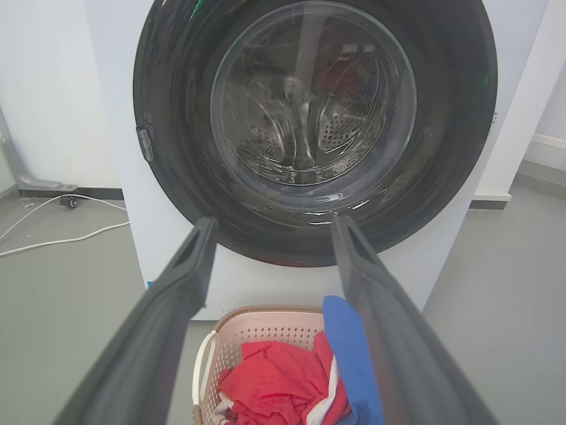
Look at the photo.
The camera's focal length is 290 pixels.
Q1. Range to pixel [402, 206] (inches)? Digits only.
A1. 18.1

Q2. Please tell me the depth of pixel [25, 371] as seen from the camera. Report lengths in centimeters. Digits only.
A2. 56.5

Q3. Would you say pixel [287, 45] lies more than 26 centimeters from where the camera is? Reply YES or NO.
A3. YES

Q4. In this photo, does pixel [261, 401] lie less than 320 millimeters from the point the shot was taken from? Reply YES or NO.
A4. NO

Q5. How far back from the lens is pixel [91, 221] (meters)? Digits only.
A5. 1.017

